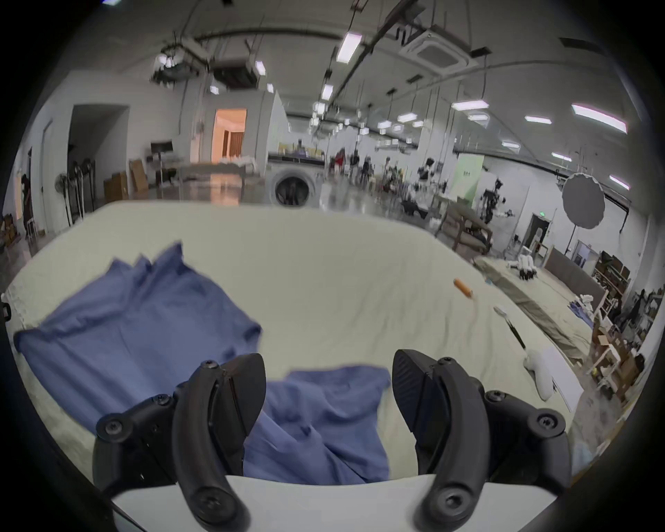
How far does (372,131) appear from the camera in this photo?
666.0 centimetres

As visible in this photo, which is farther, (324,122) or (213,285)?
(324,122)

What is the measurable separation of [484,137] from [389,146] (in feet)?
16.665

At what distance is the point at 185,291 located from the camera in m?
0.311

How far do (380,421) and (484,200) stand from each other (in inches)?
180.50

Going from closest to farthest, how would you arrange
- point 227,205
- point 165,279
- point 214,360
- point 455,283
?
1. point 214,360
2. point 165,279
3. point 455,283
4. point 227,205

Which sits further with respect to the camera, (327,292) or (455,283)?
(455,283)

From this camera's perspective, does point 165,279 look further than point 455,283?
No

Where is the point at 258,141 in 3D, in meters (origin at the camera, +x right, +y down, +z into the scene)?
(-2.442, -4.154, 5.382)

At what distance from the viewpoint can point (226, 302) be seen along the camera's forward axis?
1.039ft

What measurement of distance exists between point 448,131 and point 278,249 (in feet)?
25.914

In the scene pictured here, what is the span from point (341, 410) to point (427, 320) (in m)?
0.270

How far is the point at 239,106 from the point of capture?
4566mm

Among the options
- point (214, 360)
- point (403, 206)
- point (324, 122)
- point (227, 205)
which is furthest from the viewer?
point (324, 122)

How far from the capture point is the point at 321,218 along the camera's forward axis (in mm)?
865

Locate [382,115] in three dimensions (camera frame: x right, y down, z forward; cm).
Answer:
(210.3, -635.3, 653.2)

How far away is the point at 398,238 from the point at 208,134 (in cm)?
734.7

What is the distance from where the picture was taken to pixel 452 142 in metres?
5.342

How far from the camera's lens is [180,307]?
0.278 meters

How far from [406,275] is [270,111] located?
7.089 m

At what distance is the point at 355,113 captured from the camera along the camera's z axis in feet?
21.045

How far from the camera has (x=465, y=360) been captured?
11.41 inches

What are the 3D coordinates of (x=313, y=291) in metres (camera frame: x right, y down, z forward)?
(-0.040, 0.051, 0.404)
